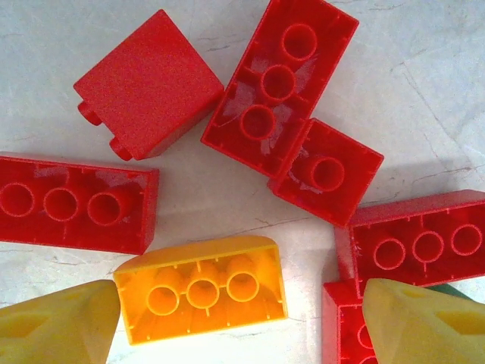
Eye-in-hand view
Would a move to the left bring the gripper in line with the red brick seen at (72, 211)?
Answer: Yes.
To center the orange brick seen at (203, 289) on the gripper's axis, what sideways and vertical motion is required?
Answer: The gripper should go 1.5 centimetres left and 2.1 centimetres down.
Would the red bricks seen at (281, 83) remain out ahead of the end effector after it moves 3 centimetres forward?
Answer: Yes.
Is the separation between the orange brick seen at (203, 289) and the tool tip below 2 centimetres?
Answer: No.
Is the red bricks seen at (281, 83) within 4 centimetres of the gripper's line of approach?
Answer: No.
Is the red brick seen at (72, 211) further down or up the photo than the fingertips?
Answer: The red brick seen at (72, 211) is further up in the photo.
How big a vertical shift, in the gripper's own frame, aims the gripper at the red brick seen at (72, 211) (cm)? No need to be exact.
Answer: Up 1 centimetre.
